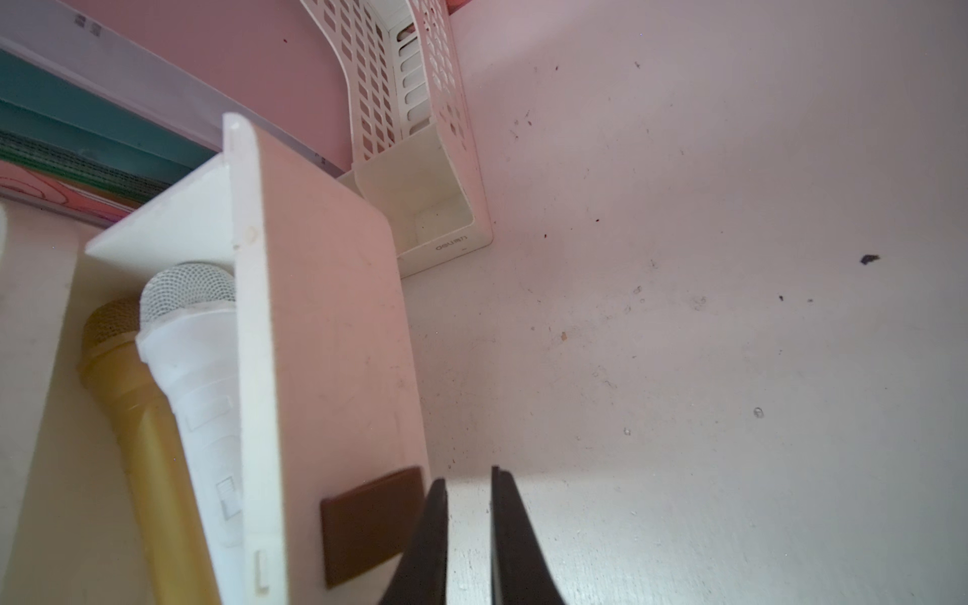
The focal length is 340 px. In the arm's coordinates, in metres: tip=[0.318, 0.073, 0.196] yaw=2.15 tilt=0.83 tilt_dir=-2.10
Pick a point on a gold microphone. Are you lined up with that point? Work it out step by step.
Gold microphone: at (116, 376)
Spot straight below the gripper: (577, 436)
Gap right in the image ≈ -0.174 m
Gap up in the image ≈ 0.032 m
Image right, in the arm's axes = (cos(yaw), sin(yaw)) = (cos(2.15), sin(2.15)) = (-0.547, 0.837)
Image up, in the arm's axes = (-sin(yaw), cos(yaw)) = (-0.837, -0.547)
Move = gap right × image right + gap up × image up = -0.174 × (-0.547, 0.837) + 0.032 × (-0.837, -0.547) = (0.068, -0.163) m
Target = tip + move = (0.318, 0.073) + (0.068, -0.163) = (0.386, -0.090) m
Distance to move = √(0.068² + (-0.163)²) = 0.177 m
Lined up (within 0.02 m)? 0.177 ≥ 0.02, so no
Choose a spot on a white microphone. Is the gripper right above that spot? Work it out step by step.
White microphone: at (189, 333)
Spot straight below the gripper: (577, 436)
Gap right in the image ≈ -0.132 m
Gap up in the image ≈ 0.049 m
Image right, in the arm's axes = (cos(yaw), sin(yaw)) = (cos(2.15), sin(2.15)) = (-0.547, 0.837)
Image up, in the arm's axes = (-sin(yaw), cos(yaw)) = (-0.837, -0.547)
Move = gap right × image right + gap up × image up = -0.132 × (-0.547, 0.837) + 0.049 × (-0.837, -0.547) = (0.031, -0.137) m
Target = tip + move = (0.318, 0.073) + (0.031, -0.137) = (0.349, -0.064) m
Distance to move = √(0.031² + (-0.137)²) = 0.140 m
Lined up (within 0.02 m)? 0.140 ≥ 0.02, so no
